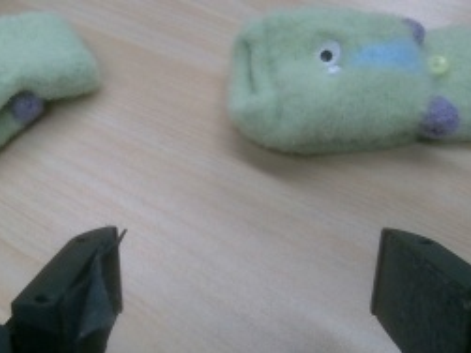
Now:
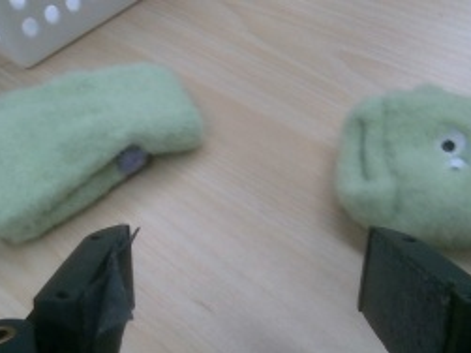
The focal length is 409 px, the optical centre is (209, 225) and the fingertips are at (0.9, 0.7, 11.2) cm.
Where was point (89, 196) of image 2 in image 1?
out of view
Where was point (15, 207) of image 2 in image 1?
out of view
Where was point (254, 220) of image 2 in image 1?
[154, 151]
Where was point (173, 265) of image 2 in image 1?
[77, 202]
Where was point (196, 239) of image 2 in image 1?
[98, 176]
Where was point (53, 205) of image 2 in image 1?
out of view
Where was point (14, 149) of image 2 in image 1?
out of view
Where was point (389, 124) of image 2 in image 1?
[270, 42]
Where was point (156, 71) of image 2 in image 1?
[46, 19]
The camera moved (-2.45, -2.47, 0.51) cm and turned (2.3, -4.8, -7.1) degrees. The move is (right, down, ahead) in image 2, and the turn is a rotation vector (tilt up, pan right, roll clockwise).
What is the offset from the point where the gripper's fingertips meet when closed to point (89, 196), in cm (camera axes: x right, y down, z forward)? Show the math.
Match in image 1: out of view, so can't triangulate
Depth ~ 17.8 cm
Right of the camera = (x - centre x) * depth / focal length = (89 - 209) * 17.8 / 409 = -5.2 cm
Down from the camera = (y - centre y) * depth / focal length = (196 - 225) * 17.8 / 409 = -1.3 cm
From the fingertips = (right, down, depth) - fingertips = (-5.2, -1.3, 17.8) - (0.9, 0.7, 11.2) = (-6.1, -2.0, 6.6) cm
Between the fingers? no
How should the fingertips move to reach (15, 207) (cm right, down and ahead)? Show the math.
Match in image 1: out of view, so can't triangulate
Depth ~ 16.0 cm
Right of the camera = (x - centre x) * depth / focal length = (15 - 209) * 16.0 / 409 = -7.6 cm
Down from the camera = (y - centre y) * depth / focal length = (207 - 225) * 16.0 / 409 = -0.7 cm
From the fingertips = (right, down, depth) - fingertips = (-7.6, -0.7, 16.0) - (0.9, 0.7, 11.2) = (-8.5, -1.4, 4.8) cm
Between the fingers? no
